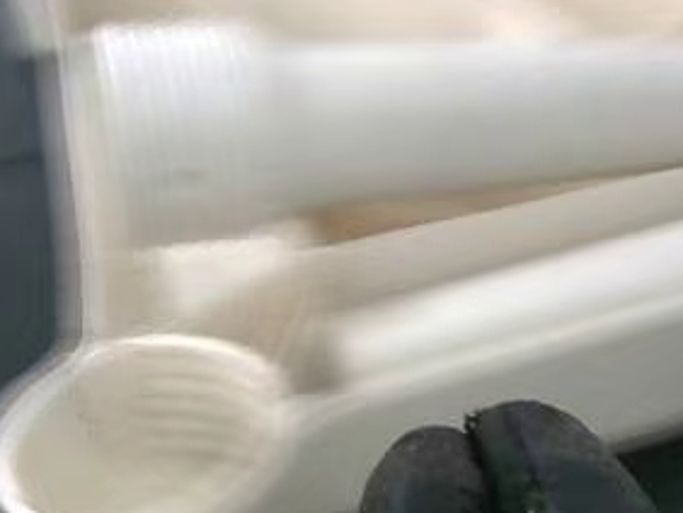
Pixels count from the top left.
- Can you tell how far pixel (379, 376) is from the camera? No need to be exact.
- 19 centimetres, roughly.
- Say whether pixel (623, 47) sits closer to the lens than pixel (287, 407) does.
- no
- Compute the depth of pixel (555, 318) in camera coordinates. No need to be exact.
- Approximately 20 centimetres.
